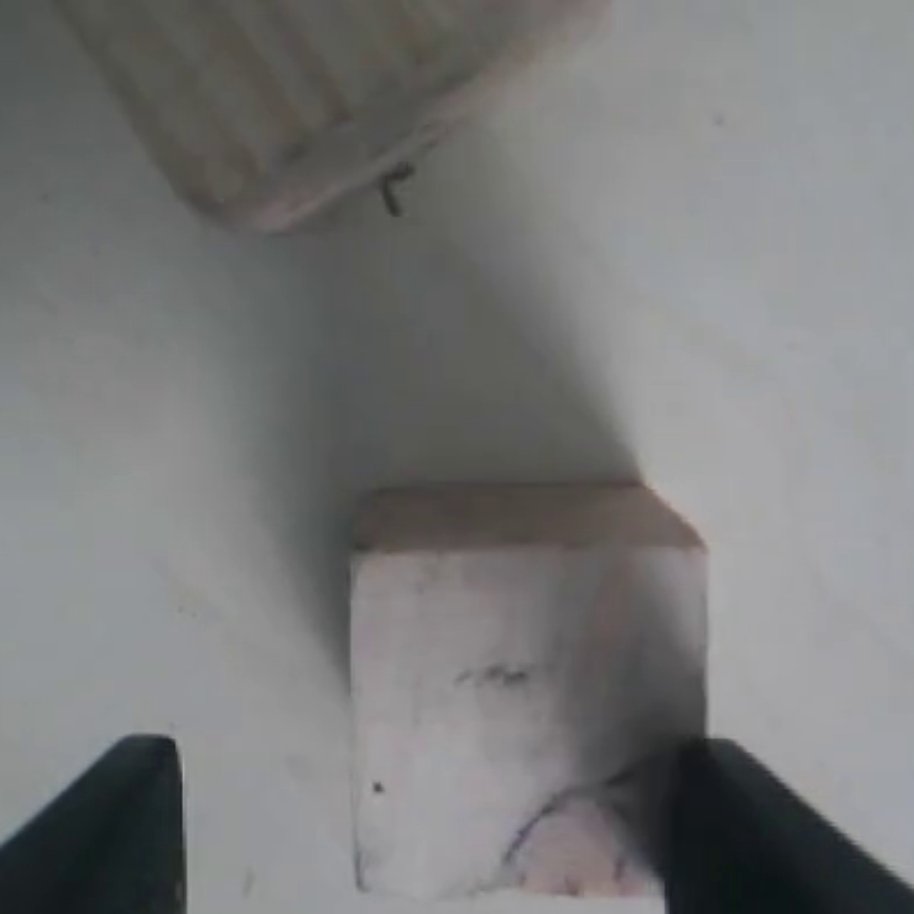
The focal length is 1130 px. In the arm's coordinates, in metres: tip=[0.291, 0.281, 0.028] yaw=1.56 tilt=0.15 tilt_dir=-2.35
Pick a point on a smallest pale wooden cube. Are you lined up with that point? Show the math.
Smallest pale wooden cube: at (527, 688)
Where the gripper would land: (420, 797)
Offset right in the image ≈ 0.011 m
Offset up in the image ≈ 0.013 m
Image right, in the arm's axes = (cos(yaw), sin(yaw)) = (cos(1.56), sin(1.56)) = (0.011, 1.000)
Image up, in the arm's axes = (-sin(yaw), cos(yaw)) = (-1.000, 0.011)
Move = offset right * image right + offset up * image up = 0.011 * (0.011, 1.000) + 0.013 * (-1.000, 0.011) = (-0.013, 0.011) m
Goal = tip + move = (0.291, 0.281) + (-0.013, 0.011) = (0.278, 0.292) m
Distance to move = sqrt((-0.013)^2 + 0.011^2) = 0.017 m
Lined up (within 0.02 m)? 0.017 < 0.02, so yes
